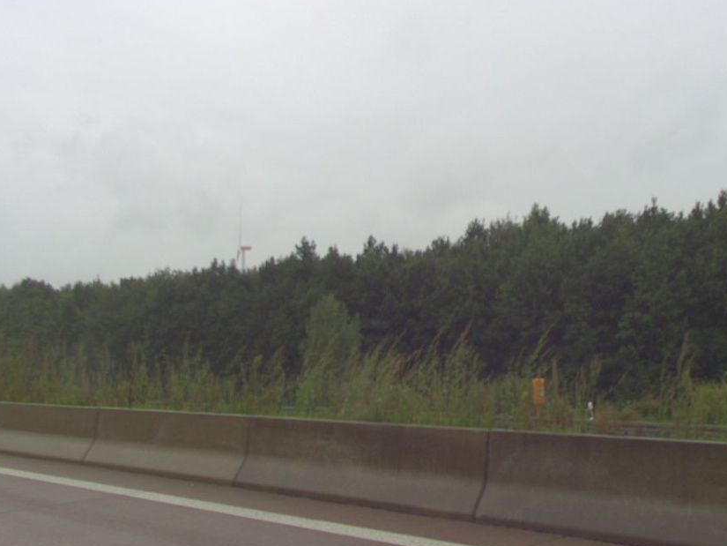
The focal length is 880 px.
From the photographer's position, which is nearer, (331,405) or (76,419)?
(331,405)

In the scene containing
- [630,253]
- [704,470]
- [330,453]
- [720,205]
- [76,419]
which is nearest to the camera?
[704,470]

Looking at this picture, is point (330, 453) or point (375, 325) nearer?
point (330, 453)

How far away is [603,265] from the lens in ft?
197

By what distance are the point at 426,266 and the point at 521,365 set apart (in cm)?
6604

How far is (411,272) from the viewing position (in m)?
73.4

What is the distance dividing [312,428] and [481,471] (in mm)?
2420

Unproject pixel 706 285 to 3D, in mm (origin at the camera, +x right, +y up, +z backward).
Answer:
(22753, -770, -57212)

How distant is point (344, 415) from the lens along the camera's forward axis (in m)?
9.59

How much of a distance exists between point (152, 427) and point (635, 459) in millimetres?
6952

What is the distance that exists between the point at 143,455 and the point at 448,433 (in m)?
5.13

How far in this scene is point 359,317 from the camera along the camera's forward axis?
2988 inches

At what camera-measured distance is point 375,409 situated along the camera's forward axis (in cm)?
1081

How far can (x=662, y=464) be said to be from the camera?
6.65m

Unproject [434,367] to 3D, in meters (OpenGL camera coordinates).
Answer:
(0.76, -0.97, -9.18)

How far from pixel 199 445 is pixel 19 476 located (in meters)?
2.68

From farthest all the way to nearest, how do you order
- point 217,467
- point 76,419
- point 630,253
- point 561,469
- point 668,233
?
point 668,233 > point 630,253 > point 76,419 > point 217,467 > point 561,469

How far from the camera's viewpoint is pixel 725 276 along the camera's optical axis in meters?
59.1

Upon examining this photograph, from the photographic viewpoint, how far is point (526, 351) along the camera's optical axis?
7883mm

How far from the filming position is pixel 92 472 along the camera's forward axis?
12.2 metres

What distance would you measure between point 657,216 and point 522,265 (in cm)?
1121

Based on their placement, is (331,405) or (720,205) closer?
(331,405)

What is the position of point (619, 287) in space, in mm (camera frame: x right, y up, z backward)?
(17443, -949, -58960)
